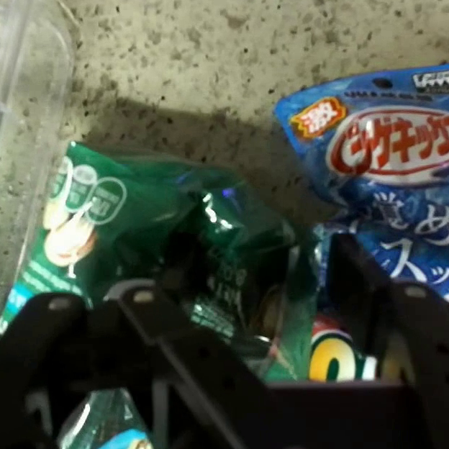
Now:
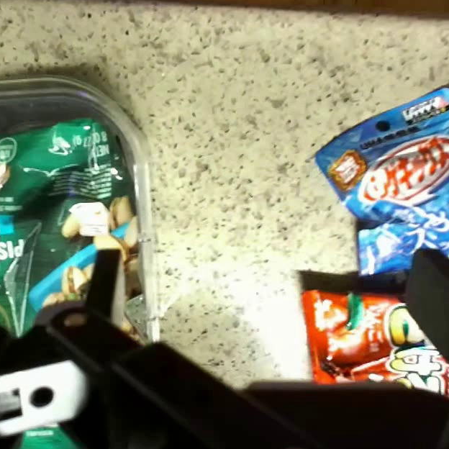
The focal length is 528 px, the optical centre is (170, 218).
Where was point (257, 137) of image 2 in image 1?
[196, 62]
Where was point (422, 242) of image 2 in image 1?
[405, 263]
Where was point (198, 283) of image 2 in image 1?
hidden
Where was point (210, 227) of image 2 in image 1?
hidden
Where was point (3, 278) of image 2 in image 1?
out of view
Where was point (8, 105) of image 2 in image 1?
out of view
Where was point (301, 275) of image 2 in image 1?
hidden
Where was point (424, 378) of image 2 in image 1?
out of view
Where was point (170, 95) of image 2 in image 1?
out of view
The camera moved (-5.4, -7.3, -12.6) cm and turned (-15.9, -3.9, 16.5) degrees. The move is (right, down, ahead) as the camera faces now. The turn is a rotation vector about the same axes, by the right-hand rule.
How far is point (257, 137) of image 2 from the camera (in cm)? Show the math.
Match in image 1: (196, 62)
Lens distortion: small
With the camera's turn undone = (196, 62) rotated by (15.9, 3.9, -16.5) degrees = (163, -122)
Disparity in y = -122 - 137 = -259 px
Pixels from centre = -122 - 218 = -340 px
Depth = (focal length · move down - pixels from centre · move ahead) / disparity = (528 · (-7.3) - (-340) · (-12.6)) / (-259) = (-3854.4 - 4284) / (-259) = -8138.4 / (-259) = 31.4 cm
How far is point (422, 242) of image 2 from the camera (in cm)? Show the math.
Match in image 1: (405, 263)
Lens distortion: small
With the camera's turn undone = (405, 263) rotated by (15.9, 3.9, -16.5) degrees = (440, 36)
Disparity in y = 36 - 242 = -206 px
Pixels from centre = 36 - 218 = -182 px
Depth = (focal length · move down - pixels from centre · move ahead) / disparity = (528 · (-7.3) - (-182) · (-12.6)) / (-206) = (-3854.4 - 2293.2) / (-206) = -6147.6 / (-206) = 29.8 cm
